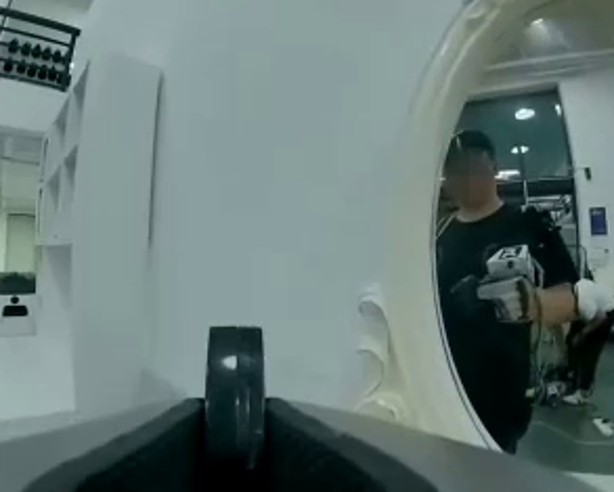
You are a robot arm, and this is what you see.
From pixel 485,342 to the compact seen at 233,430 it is 35.2 cm.
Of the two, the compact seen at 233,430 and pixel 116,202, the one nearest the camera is the compact seen at 233,430.
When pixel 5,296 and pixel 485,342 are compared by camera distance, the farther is pixel 5,296.
